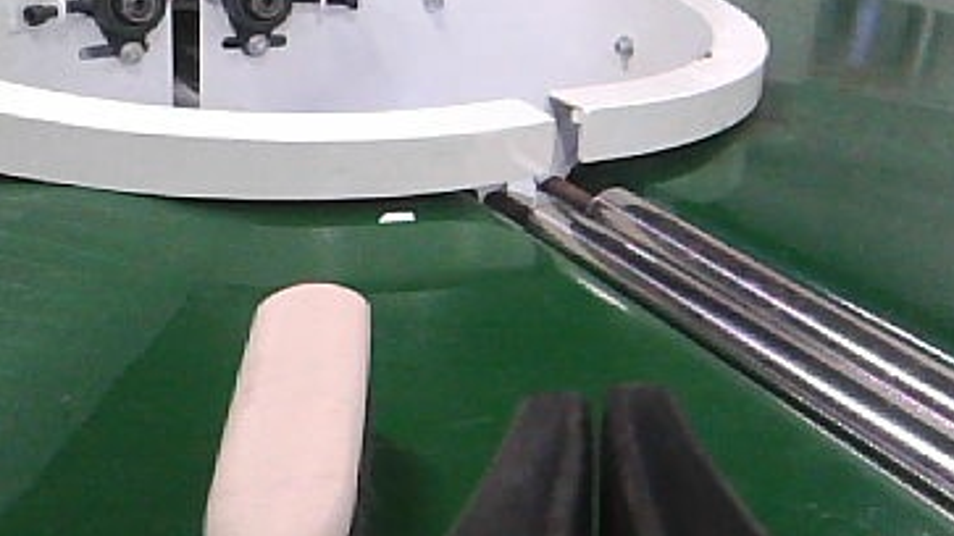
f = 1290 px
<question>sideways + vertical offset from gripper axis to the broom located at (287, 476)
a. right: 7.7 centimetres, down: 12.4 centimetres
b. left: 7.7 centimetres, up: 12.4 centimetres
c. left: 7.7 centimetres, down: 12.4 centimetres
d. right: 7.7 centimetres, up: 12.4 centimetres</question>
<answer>c. left: 7.7 centimetres, down: 12.4 centimetres</answer>
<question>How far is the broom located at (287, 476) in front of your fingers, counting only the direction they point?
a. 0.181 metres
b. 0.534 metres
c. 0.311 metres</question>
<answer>a. 0.181 metres</answer>
